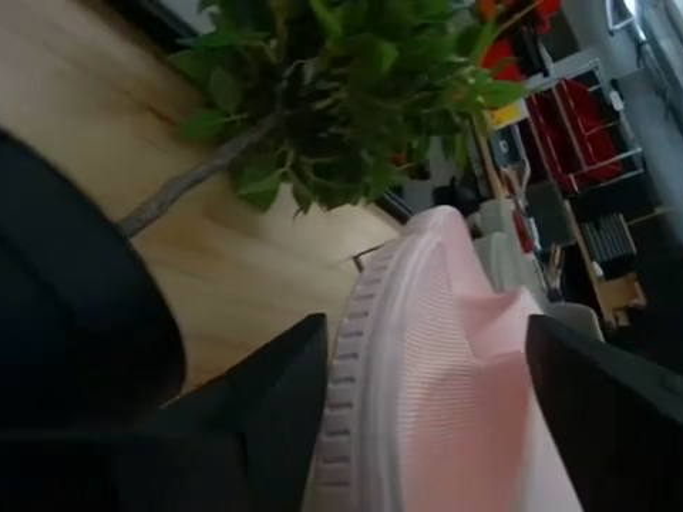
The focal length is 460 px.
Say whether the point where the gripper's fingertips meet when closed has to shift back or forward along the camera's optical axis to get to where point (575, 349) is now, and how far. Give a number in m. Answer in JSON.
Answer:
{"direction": "back", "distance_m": 0.028}

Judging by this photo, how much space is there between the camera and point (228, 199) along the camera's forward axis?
37.1 cm

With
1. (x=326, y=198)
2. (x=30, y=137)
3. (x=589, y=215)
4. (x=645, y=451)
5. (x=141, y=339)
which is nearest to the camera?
(x=645, y=451)

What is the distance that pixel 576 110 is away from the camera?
460.9 cm

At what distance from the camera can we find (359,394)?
0.100m

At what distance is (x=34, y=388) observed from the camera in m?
0.125

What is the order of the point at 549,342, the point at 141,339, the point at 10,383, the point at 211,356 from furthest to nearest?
the point at 211,356, the point at 141,339, the point at 10,383, the point at 549,342

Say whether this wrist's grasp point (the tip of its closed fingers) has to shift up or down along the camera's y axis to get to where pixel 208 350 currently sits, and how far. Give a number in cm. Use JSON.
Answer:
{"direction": "down", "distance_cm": 4.1}

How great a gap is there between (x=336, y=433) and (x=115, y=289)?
7.8 centimetres

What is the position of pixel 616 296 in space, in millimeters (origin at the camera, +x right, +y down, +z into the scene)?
(2342, 345, 3692)

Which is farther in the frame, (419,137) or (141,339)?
(419,137)

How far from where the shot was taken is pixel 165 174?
1.066 feet

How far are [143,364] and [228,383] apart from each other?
0.276 ft

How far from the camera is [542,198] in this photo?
9.185 feet

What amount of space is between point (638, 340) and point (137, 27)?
4436 millimetres

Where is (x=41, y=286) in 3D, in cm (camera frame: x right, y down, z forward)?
(-7.7, 0.8, 12.7)

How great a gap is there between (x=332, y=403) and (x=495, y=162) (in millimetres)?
2309

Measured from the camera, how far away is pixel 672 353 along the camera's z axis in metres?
3.612

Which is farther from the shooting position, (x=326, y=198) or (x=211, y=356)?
(x=326, y=198)

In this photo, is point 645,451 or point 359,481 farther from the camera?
point 359,481

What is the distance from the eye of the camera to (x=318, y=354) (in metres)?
0.094

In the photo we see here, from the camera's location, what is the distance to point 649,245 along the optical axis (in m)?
3.977

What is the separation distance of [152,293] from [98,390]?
0.031 m

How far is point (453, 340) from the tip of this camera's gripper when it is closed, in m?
0.054

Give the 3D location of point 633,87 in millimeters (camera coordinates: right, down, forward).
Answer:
(2976, -1722, 4404)

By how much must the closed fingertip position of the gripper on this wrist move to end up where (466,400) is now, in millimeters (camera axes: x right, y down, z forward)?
(20, 28, 40)

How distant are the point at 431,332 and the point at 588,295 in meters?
4.349
